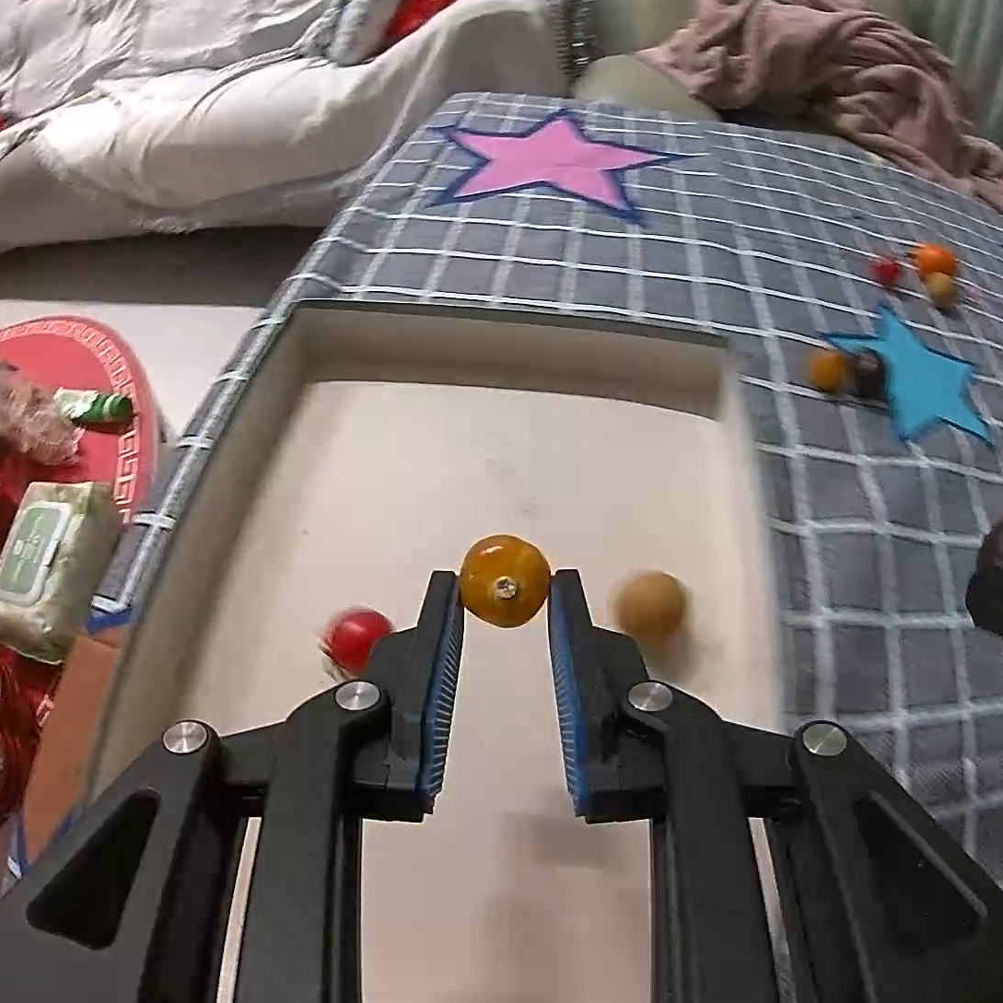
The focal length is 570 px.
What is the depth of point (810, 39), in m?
0.67
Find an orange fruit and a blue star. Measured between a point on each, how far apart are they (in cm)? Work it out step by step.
Orange fruit: pixel (502, 575), depth ≈ 11.4 cm
Blue star: pixel (927, 379), depth ≈ 27.9 cm
Offset across the image ≈ 26.8 cm
Depth offset = 27.9 - 11.4 = 16.5 cm
Total distance = sqrt(offset across the image^2 + depth offset^2) = sqrt(26.8^2 + 16.5^2) = 31.5 cm
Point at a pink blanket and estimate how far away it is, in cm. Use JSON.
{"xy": [768, 47], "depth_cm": 68.6}
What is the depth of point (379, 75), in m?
0.82
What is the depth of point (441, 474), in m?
0.23
